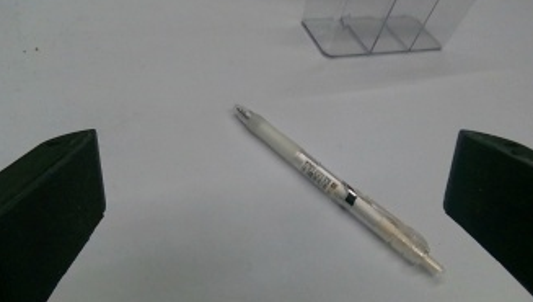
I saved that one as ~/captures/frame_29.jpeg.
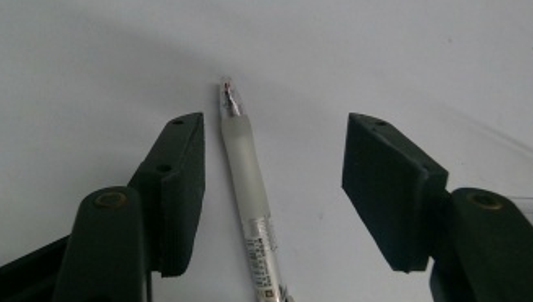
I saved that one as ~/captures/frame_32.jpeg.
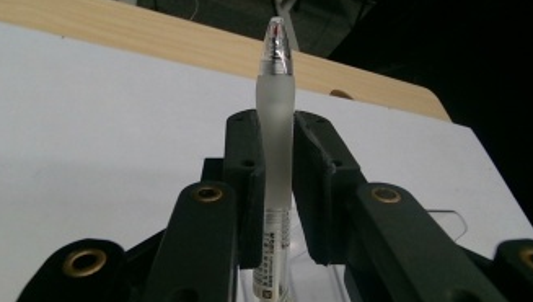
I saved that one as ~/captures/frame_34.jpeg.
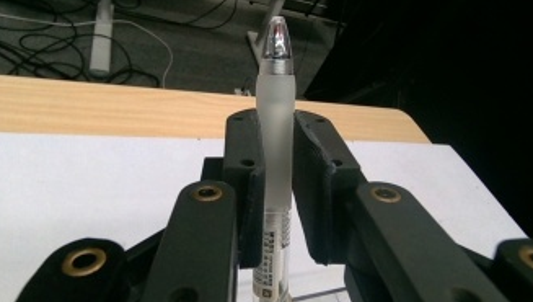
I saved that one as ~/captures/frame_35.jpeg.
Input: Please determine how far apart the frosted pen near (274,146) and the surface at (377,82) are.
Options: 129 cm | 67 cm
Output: 129 cm
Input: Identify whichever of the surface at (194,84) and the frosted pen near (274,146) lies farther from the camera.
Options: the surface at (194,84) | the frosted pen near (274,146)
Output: the surface at (194,84)
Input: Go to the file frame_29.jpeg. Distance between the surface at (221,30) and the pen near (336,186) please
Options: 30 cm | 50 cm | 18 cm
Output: 18 cm
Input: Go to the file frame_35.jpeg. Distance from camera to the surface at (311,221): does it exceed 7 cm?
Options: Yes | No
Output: Yes
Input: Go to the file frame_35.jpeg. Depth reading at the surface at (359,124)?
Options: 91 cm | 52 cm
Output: 52 cm
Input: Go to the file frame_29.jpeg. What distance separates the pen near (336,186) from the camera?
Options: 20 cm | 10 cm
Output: 20 cm
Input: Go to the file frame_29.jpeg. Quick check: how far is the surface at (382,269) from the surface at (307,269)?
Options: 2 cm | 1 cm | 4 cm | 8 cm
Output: 4 cm
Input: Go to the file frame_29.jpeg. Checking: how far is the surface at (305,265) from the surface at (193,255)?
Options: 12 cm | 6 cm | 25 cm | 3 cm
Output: 6 cm
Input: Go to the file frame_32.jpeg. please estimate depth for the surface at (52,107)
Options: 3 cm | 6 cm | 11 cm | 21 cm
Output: 11 cm
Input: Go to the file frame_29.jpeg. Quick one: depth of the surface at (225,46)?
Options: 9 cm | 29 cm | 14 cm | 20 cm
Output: 29 cm
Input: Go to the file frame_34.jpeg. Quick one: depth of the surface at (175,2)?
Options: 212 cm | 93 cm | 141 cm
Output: 141 cm
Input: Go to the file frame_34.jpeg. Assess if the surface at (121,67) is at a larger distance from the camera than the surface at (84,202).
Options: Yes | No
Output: Yes
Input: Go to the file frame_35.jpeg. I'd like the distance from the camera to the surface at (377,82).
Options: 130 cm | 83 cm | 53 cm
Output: 130 cm
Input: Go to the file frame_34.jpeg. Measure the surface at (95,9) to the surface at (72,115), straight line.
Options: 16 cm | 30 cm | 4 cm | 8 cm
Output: 16 cm
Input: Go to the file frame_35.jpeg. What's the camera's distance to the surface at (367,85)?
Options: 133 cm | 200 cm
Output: 133 cm
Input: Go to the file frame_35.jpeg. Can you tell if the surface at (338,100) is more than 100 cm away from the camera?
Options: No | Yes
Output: Yes
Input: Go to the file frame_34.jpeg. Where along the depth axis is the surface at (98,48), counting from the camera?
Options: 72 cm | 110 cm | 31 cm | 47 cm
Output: 31 cm
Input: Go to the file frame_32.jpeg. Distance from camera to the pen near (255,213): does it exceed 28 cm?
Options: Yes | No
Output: No
